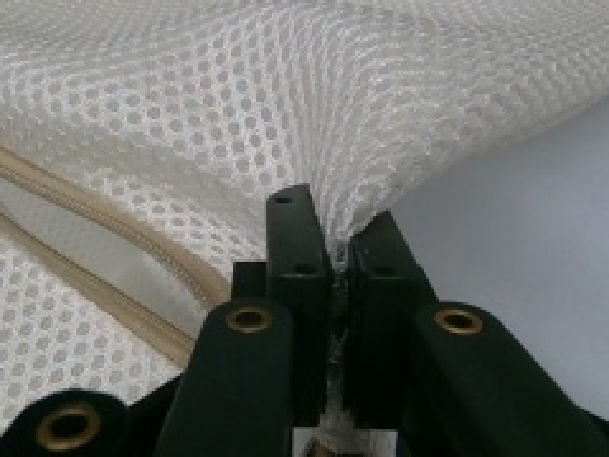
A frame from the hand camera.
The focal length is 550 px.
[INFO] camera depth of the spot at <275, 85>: 12.6 centimetres
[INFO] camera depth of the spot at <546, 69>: 11.6 centimetres
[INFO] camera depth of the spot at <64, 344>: 11.0 centimetres
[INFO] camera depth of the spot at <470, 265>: 19.5 centimetres
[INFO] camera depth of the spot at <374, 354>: 8.0 centimetres
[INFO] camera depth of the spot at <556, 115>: 12.0 centimetres
